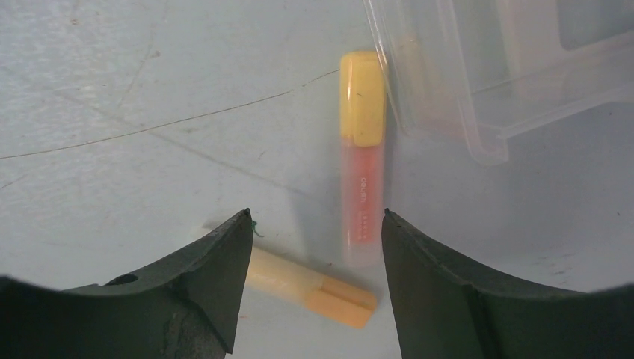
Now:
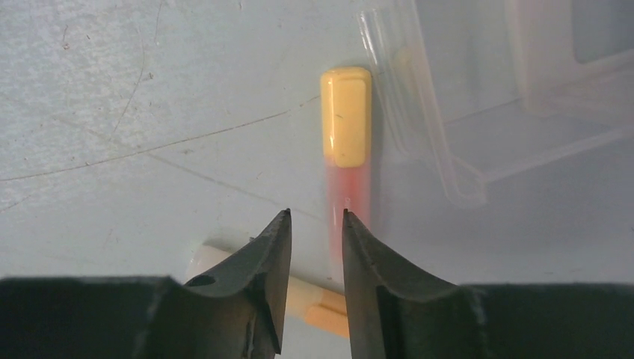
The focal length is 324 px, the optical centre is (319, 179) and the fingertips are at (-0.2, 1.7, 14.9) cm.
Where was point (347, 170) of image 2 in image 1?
[363, 149]
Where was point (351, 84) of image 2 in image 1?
[370, 65]
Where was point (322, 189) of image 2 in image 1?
[325, 170]
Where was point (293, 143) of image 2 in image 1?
[297, 124]
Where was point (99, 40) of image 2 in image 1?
[108, 17]
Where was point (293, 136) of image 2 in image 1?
[297, 116]
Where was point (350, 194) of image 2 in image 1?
[366, 174]
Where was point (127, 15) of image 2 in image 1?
out of view
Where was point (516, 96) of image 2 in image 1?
[509, 79]
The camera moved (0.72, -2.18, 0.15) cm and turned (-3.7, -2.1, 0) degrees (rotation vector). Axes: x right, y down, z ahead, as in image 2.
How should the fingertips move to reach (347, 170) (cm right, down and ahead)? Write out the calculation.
Same point in image 1: (363, 149)
Lens distortion: small
With the camera's turn undone = (363, 149) rotated by (3.7, 2.1, 0) degrees = (376, 128)
Disparity in y = 128 - 170 = -42 px
Pixels from centre = 128 - 179 = -51 px
Depth = (focal length × move down - pixels from centre × move ahead) / disparity = (324 × (-2.18) - (-51) × 0.15) / (-42) = (-706.32 - (-7.65)) / (-42) = -698.67 / (-42) = 16.6 cm
Right of the camera = (x - centre x) × depth / focal length = (347 - 319) × 16.6 / 324 = 1.4 cm
Down from the camera = (y - centre y) × depth / focal length = (170 - 179) × 16.6 / 324 = -0.5 cm
Offset = (right, down, depth) - fingertips = (1.4, -0.5, 16.6) - (-0.2, 1.7, 14.9) = (1.6, -2.2, 1.7) cm
Would the fingertips close on that exact spot? no
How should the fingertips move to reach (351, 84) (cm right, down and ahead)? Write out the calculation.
Same point in image 1: (370, 65)
Lens distortion: small
With the camera's turn undone = (370, 65) rotated by (3.7, 2.1, 0) degrees = (384, 40)
Disparity in y = 40 - 84 = -44 px
Pixels from centre = 40 - 179 = -139 px
Depth = (focal length × move down - pixels from centre × move ahead) / disparity = (324 × (-2.18) - (-139) × 0.15) / (-44) = (-706.32 - (-20.85)) / (-44) = -685.47 / (-44) = 15.6 cm
Right of the camera = (x - centre x) × depth / focal length = (351 - 319) × 15.6 / 324 = 1.5 cm
Down from the camera = (y - centre y) × depth / focal length = (84 - 179) × 15.6 / 324 = -4.6 cm
Offset = (right, down, depth) - fingertips = (1.5, -4.6, 15.6) - (-0.2, 1.7, 14.9) = (1.7, -6.3, 0.7) cm
Would the fingertips close on that exact spot? no
